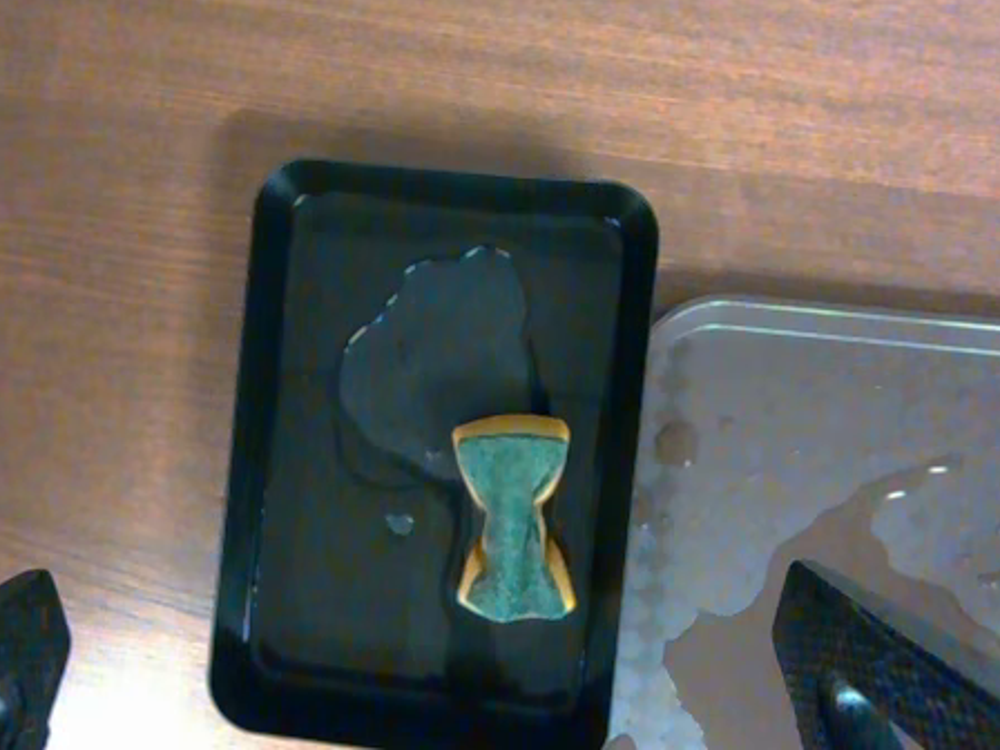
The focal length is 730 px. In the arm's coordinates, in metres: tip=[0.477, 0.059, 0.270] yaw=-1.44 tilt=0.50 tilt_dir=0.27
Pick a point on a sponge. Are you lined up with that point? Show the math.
Sponge: at (510, 447)
Where the gripper would land: (465, 444)
Error right in the picture ~ 0.020 m
Error up in the picture ~ -0.001 m
Picture right, in the arm's axes = (cos(yaw), sin(yaw)) = (cos(-1.44), sin(-1.44)) = (0.130, -0.991)
Picture up, in the arm's axes = (-sin(yaw), cos(yaw)) = (0.991, 0.130)
Move = error right * picture right + error up * picture up = 0.020 * (0.130, -0.991) + (-0.001) * (0.991, 0.130) = (0.002, -0.020) m
Goal = tip + move = (0.477, 0.059) + (0.002, -0.020) = (0.479, 0.039) m
Length of the move = sqrt(0.002**2 + (-0.020)**2) = 0.02010 m
Lined up (within 0.02 m)? 0.02010 >= 0.02, so no
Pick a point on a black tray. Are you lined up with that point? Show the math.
Black tray: at (358, 661)
Where the gripper would land: (465, 444)
Error right in the picture ~ -0.055 m
Error up in the picture ~ -0.115 m
Picture right, in the arm's axes = (cos(yaw), sin(yaw)) = (cos(-1.44), sin(-1.44)) = (0.130, -0.991)
Picture up, in the arm's axes = (-sin(yaw), cos(yaw)) = (0.991, 0.130)
Move = error right * picture right + error up * picture up = -0.055 * (0.130, -0.991) + (-0.115) * (0.991, 0.130) = (-0.121, 0.040) m
Goal = tip + move = (0.477, 0.059) + (-0.121, 0.040) = (0.356, 0.099) m
Length of the move = sqrt((-0.121)**2 + 0.040**2) = 0.127 m
Lined up (within 0.02 m)? 0.127 >= 0.02, so no
